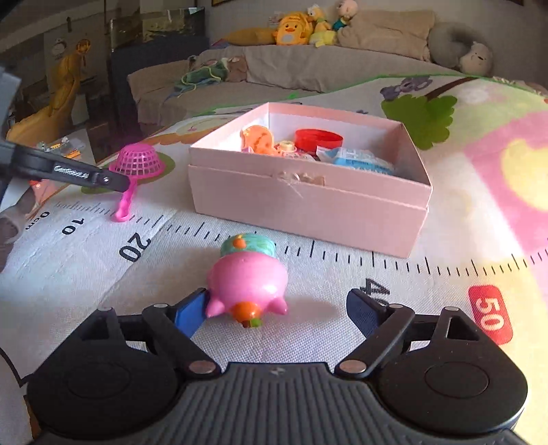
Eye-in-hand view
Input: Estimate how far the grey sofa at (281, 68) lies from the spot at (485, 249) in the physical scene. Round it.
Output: Around 1.49 metres.
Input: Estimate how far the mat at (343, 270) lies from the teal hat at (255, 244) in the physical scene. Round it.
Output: Around 0.07 metres.
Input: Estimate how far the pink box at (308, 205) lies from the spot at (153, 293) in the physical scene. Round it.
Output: Around 0.13 metres.
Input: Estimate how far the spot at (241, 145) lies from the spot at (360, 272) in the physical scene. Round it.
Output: Around 0.20 metres.
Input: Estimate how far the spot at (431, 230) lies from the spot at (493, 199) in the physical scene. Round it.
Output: Around 0.10 metres.
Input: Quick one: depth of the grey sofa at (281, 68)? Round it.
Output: It's about 1.30 metres away.
